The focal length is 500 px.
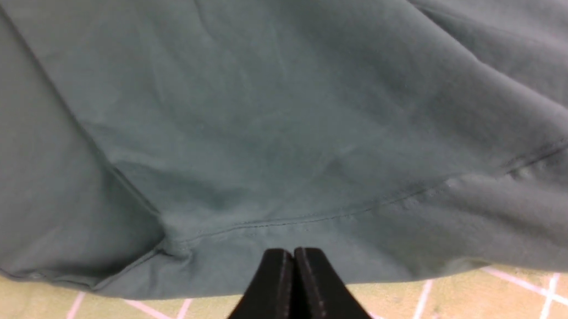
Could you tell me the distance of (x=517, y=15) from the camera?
24.8 centimetres

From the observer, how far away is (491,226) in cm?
22.7

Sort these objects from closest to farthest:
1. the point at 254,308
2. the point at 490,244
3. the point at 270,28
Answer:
the point at 254,308, the point at 490,244, the point at 270,28

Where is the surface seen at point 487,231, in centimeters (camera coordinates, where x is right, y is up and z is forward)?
(9.1, -3.2, 22.7)

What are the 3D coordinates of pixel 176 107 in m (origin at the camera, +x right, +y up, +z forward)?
(-0.055, 0.027, 0.254)

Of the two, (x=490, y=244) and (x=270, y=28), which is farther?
(x=270, y=28)

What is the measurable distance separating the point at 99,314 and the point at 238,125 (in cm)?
11.2

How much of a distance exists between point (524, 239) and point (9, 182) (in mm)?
249

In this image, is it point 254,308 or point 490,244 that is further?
point 490,244

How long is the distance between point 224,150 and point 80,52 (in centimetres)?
9.7

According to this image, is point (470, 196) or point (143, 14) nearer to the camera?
point (470, 196)

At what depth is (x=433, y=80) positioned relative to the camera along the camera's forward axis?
245 mm

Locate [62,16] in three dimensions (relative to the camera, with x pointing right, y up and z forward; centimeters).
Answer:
(-12.1, 7.8, 27.2)

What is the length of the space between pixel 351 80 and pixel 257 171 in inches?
2.58

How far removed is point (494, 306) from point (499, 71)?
11.0cm

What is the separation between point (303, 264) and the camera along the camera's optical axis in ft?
0.343

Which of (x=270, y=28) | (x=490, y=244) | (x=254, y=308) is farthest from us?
(x=270, y=28)

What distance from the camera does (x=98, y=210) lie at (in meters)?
0.245

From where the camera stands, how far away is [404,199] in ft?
0.767

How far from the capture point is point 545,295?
220 mm

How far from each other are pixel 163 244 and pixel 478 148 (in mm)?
153

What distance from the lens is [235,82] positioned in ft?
0.835

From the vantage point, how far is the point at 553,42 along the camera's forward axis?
243mm
